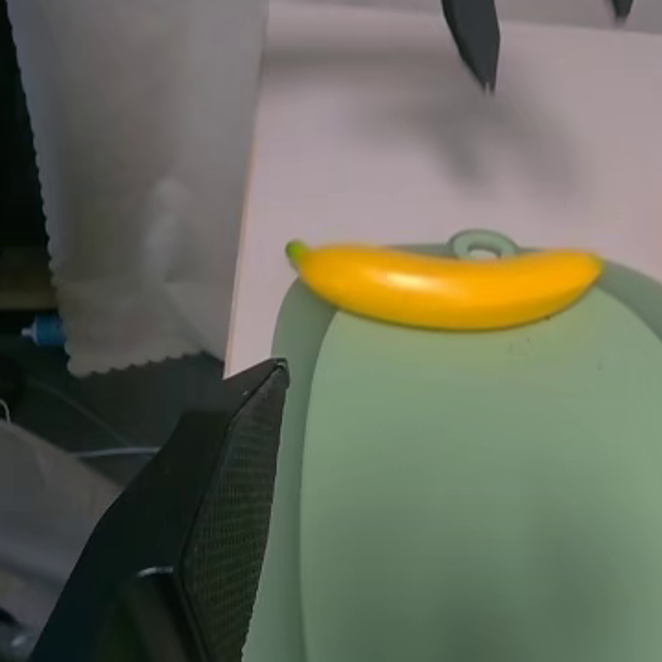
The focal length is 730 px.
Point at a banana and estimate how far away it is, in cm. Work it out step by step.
Position in the image: (369, 281)
Opposite edges: (307, 284), (582, 293)
Size in pixels = sqrt((582 - 307)**2 + (293 - 284)**2) = 275 px
True size ~ 13.3 cm
Depth = focal length * true size / size in pixels = 730 * 13.3 / 275 = 35.3 cm
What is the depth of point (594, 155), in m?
0.495
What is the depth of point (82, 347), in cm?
109.9
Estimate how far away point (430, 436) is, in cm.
29.2
